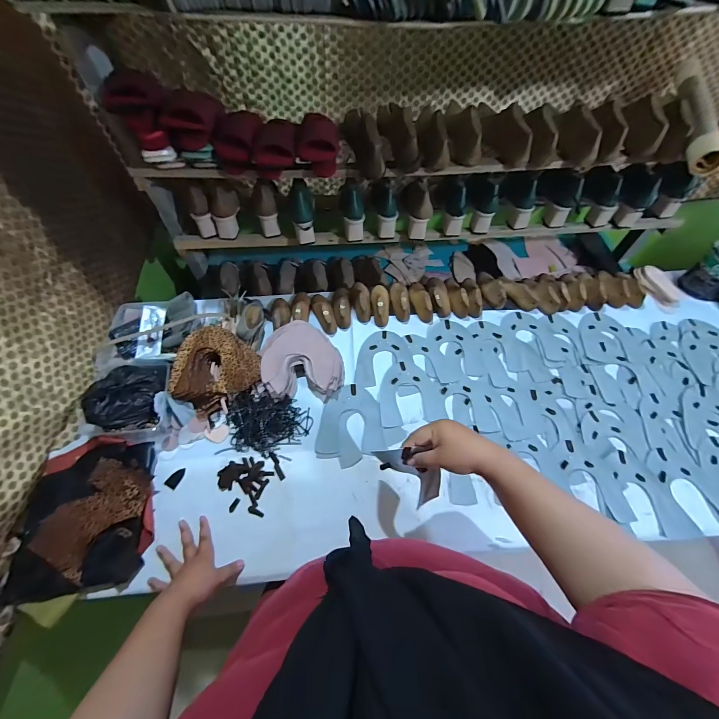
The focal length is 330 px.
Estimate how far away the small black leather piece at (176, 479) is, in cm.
67.0
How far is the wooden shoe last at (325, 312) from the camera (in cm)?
88.2
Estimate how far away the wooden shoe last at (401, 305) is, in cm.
90.3
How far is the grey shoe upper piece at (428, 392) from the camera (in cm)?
78.0
